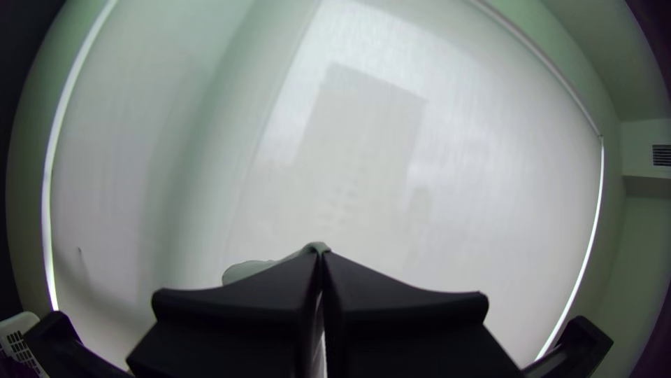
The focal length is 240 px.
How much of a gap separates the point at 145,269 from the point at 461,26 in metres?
0.904

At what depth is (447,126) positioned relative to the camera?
0.409 m

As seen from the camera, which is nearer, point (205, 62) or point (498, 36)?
point (205, 62)

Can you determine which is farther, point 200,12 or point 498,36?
point 498,36

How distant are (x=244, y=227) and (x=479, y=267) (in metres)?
0.497

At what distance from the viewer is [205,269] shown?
39.3cm

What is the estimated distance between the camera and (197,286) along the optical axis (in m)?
0.394

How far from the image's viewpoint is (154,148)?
37.4 cm

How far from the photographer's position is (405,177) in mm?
407

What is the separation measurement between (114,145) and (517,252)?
0.965m

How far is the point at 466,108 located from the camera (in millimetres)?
412

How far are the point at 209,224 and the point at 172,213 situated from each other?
78 mm

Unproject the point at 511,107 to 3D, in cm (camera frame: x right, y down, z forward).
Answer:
(47.0, -21.0, 42.1)

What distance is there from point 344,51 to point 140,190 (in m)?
0.472

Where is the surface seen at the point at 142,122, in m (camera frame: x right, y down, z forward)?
(-0.349, -0.141, 0.368)

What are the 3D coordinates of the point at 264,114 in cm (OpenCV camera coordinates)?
(-9.2, -13.4, 38.7)

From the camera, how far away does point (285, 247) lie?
0.400 meters

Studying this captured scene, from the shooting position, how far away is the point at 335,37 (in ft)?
1.280

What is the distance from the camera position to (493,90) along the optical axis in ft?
1.364

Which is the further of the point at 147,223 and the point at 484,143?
the point at 484,143

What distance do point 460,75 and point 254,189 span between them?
18.90 inches
